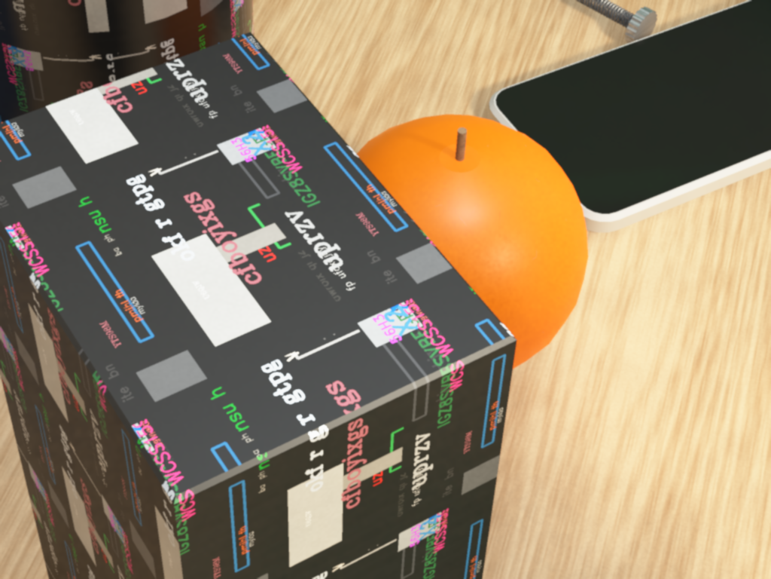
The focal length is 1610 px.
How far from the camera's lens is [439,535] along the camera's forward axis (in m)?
0.308

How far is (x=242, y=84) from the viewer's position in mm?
314

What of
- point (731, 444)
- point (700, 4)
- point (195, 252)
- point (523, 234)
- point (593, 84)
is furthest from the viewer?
point (700, 4)

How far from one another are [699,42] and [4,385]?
0.313m

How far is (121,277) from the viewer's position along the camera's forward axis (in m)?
0.280

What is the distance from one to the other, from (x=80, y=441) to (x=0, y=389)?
181 millimetres

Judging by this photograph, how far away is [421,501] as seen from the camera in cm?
29.5

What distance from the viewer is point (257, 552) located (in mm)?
274

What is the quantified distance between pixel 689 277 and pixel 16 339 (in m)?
0.256

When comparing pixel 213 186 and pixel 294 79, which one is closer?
pixel 213 186

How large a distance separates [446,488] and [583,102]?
27.8 cm

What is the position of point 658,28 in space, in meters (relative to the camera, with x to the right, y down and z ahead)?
(0.100, -0.096, 0.590)

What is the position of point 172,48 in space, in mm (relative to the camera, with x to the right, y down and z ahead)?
(-57, -64, 430)

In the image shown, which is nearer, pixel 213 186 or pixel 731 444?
pixel 213 186

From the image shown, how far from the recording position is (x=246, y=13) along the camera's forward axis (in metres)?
0.456

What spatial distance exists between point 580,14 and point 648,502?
0.215m

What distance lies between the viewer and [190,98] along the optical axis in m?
0.311

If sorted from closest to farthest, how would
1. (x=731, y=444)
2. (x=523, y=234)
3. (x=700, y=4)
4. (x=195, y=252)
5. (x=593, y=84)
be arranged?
(x=195, y=252) → (x=523, y=234) → (x=731, y=444) → (x=593, y=84) → (x=700, y=4)

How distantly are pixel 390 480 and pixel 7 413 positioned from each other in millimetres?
213

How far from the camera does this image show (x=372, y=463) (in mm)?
275

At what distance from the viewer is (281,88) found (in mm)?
314

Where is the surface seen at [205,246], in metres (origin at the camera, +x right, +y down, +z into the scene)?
(-0.032, -0.008, 0.285)
